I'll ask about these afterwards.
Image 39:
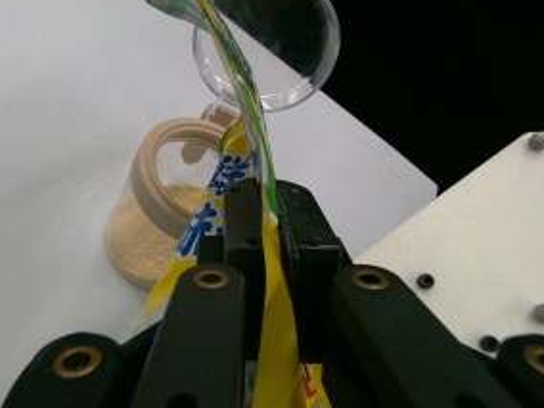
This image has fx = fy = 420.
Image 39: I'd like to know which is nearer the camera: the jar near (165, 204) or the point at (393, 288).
point at (393, 288)
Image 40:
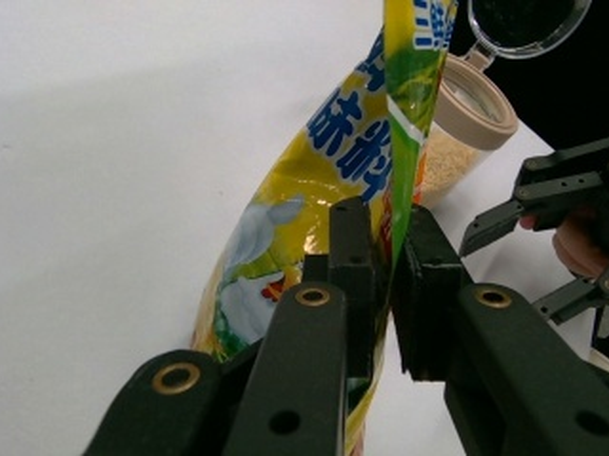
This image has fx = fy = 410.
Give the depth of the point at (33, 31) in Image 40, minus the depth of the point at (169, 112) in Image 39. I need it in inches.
-4.3
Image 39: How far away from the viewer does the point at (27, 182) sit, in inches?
10.5
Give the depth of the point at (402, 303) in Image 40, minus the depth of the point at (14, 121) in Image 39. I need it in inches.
-7.9
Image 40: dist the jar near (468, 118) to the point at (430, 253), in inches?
7.5
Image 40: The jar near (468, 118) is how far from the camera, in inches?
9.5
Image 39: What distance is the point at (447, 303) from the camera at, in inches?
4.8
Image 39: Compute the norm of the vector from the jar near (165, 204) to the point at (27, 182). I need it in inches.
5.1
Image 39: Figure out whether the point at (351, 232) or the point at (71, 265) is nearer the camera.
point at (71, 265)
